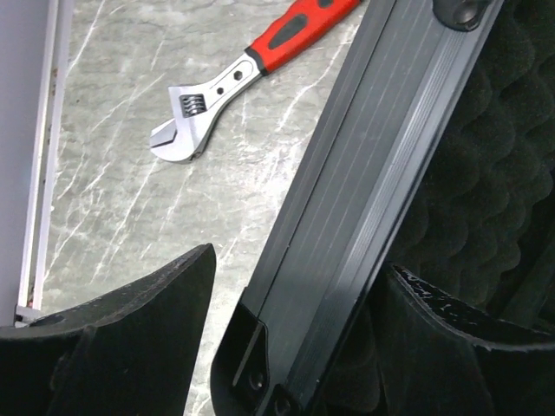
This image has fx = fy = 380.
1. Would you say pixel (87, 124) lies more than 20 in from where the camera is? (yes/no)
no
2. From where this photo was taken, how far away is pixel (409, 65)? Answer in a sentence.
The range from the camera to pixel (409, 65) is 0.104 m.
